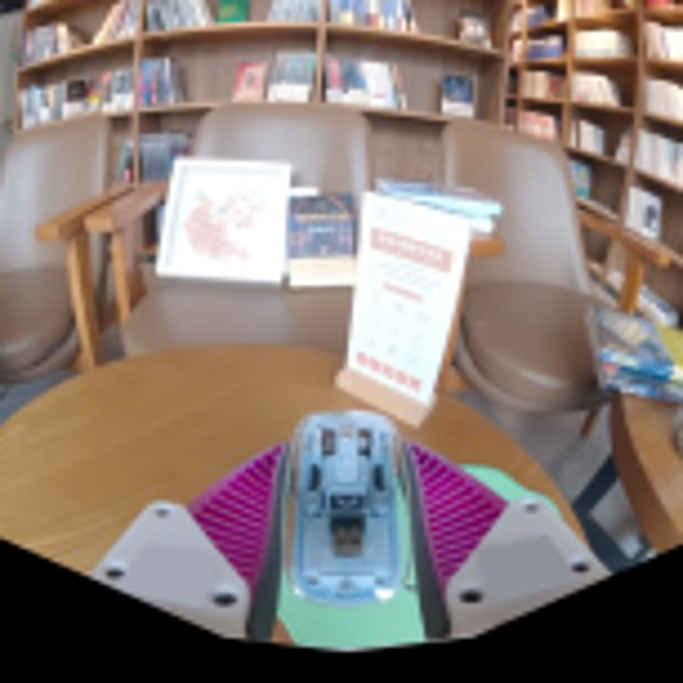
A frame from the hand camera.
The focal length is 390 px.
In this image, the depth of the surface at (546, 73) is roughly 240 centimetres.
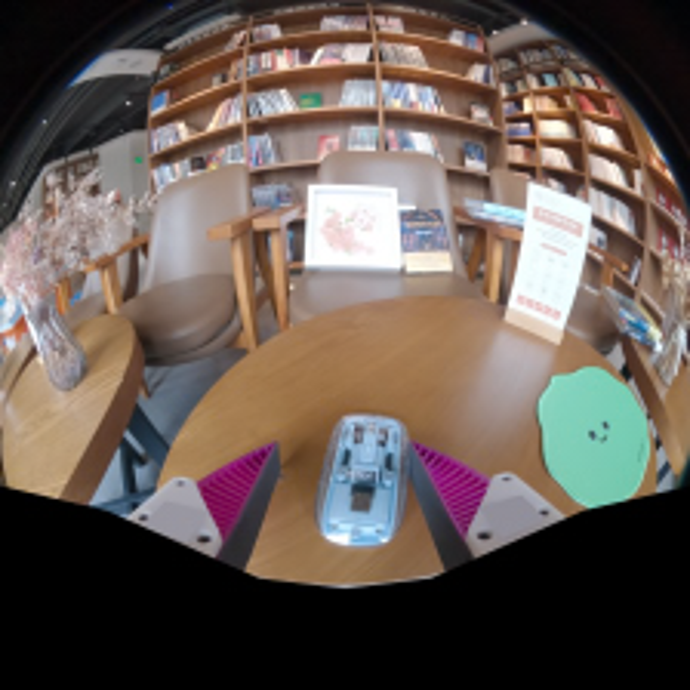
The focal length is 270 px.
In this image, the depth of the surface at (214, 232) is roughly 53 centimetres.
